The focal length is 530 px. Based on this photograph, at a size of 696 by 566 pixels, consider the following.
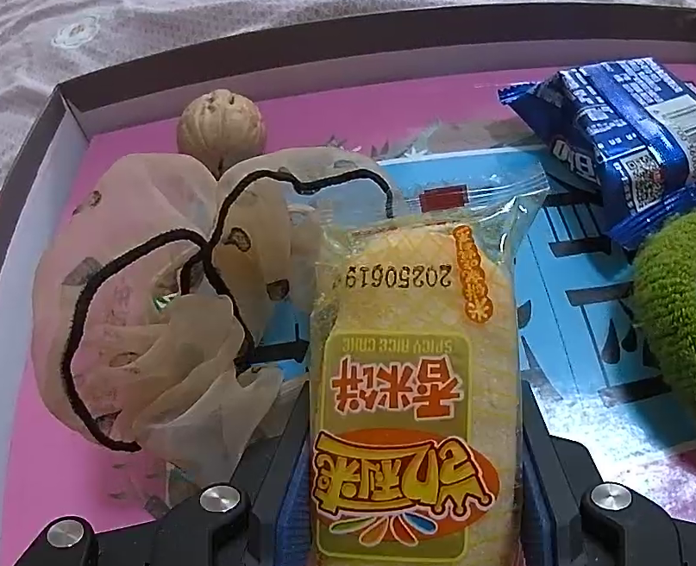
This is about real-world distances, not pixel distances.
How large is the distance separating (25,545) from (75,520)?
3.09 inches

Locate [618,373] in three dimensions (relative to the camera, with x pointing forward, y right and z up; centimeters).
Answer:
(12.8, 7.1, -2.5)

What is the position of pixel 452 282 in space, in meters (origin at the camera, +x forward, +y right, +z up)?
(0.099, 0.020, 0.000)

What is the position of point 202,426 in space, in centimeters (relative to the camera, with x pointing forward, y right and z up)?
(10.3, -3.0, -2.9)

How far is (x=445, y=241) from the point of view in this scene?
102 millimetres

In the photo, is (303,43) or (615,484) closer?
(615,484)

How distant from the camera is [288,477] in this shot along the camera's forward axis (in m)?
0.09

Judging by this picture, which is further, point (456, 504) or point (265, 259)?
point (265, 259)

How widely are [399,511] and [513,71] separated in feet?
0.59

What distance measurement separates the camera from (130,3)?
11.13 inches

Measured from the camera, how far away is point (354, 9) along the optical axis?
0.23 m

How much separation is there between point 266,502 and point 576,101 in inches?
5.80

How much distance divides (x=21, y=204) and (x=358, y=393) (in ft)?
0.50

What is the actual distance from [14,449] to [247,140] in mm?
128

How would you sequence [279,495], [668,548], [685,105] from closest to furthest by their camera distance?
1. [668,548]
2. [279,495]
3. [685,105]

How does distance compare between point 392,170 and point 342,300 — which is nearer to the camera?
point 342,300

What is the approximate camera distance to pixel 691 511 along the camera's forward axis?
0.10 meters

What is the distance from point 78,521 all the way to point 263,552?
31 millimetres

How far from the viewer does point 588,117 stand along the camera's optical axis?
0.15 m

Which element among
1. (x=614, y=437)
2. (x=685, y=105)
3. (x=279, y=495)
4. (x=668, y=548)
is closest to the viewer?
(x=668, y=548)

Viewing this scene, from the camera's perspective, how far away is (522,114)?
0.562 ft

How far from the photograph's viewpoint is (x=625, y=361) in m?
0.13

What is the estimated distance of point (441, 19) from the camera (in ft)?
0.63
